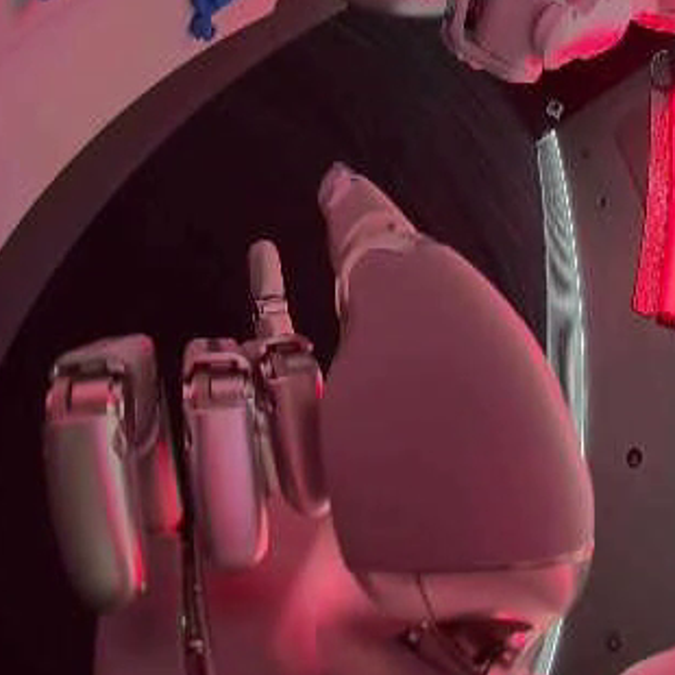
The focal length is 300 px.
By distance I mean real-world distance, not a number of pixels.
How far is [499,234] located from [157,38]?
1.416 meters

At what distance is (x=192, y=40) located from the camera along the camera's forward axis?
0.206m

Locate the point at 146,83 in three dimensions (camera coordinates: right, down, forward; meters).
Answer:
(-0.176, -0.181, 0.194)

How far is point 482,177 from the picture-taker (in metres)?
1.256

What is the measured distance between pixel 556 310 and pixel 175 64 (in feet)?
5.728

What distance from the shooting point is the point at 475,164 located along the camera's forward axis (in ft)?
4.101

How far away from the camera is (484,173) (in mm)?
1277

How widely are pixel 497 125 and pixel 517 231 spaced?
0.702 meters

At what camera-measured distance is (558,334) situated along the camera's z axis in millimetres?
1266

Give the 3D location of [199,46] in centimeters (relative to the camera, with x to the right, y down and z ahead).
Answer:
(-14.5, -23.7, 22.3)

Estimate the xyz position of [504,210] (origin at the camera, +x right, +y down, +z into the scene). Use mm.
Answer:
(856, -512, 1302)

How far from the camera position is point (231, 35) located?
0.270m

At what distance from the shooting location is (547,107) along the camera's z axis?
1.906 m

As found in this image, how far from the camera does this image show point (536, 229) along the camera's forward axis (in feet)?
4.869

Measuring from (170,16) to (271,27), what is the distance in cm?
24.3

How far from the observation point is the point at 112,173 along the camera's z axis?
0.236 meters

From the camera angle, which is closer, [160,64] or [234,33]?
[160,64]

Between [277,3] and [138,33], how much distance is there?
0.250 metres

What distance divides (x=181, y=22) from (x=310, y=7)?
1.141ft
